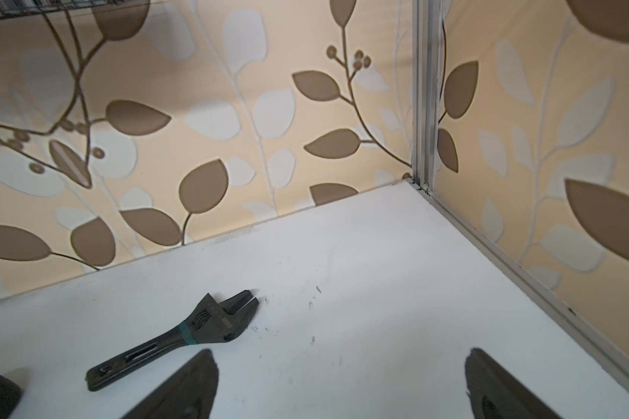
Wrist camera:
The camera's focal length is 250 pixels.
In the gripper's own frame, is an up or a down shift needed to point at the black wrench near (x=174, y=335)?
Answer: It's down in the gripper's frame.
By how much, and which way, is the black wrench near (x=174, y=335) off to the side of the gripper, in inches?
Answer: 7.8in to the left, more or less.
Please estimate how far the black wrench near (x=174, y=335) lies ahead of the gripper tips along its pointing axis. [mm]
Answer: Roughly 154mm ahead of the tips.
